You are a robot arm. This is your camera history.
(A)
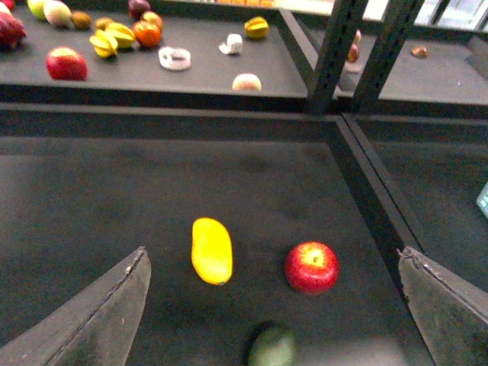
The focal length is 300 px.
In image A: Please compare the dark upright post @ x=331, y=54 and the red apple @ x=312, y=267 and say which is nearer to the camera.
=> The red apple
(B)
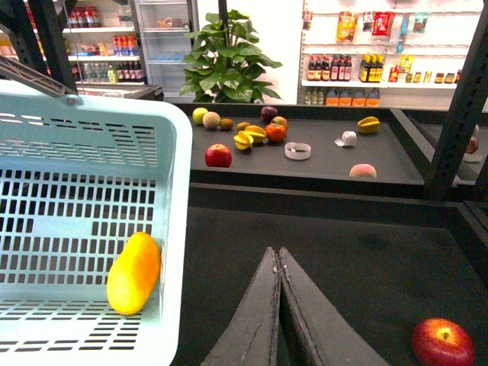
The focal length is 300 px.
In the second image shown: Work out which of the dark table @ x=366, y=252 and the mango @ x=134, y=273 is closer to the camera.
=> The mango
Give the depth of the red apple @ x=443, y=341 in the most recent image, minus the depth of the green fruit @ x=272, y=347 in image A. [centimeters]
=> 7.3cm
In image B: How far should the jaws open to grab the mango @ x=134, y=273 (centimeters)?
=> 6.4cm
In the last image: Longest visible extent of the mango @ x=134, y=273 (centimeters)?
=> 10.6cm
